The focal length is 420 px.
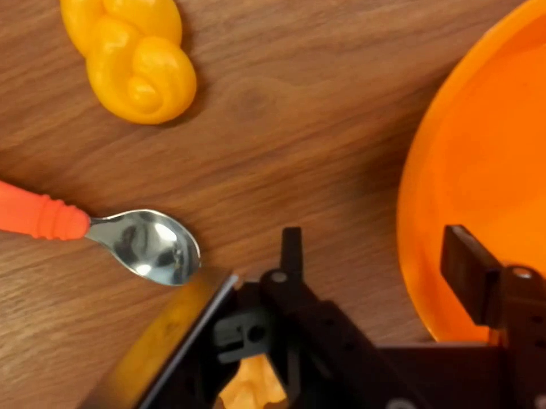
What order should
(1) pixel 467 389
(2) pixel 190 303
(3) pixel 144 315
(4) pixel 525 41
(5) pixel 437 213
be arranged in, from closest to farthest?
(1) pixel 467 389 < (2) pixel 190 303 < (4) pixel 525 41 < (5) pixel 437 213 < (3) pixel 144 315

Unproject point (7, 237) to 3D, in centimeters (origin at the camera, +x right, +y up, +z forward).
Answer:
(-11.9, -1.5, 19.9)

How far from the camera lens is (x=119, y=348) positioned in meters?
0.212

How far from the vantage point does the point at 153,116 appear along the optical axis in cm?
16.3

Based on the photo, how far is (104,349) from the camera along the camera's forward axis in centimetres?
21.2

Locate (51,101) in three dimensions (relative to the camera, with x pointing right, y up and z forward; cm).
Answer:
(-9.1, 4.3, 18.0)

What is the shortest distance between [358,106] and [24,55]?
13.6 centimetres

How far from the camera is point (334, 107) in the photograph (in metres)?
0.174

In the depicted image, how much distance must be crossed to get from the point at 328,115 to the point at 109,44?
8.6 cm

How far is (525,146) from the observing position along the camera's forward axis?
173mm

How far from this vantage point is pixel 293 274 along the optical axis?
12.6cm

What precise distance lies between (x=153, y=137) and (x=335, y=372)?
135 millimetres

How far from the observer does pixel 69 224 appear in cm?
18.3

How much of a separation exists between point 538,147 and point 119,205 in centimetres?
18.6

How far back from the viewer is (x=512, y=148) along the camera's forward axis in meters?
0.173

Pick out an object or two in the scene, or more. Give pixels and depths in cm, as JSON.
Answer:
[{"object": "braided yellow plastic bread", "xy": [142, 74], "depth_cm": 15.3}, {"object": "spoon", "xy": [17, 207], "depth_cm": 17.8}]

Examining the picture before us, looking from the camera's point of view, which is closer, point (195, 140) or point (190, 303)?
point (190, 303)

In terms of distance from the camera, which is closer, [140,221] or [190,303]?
[190,303]
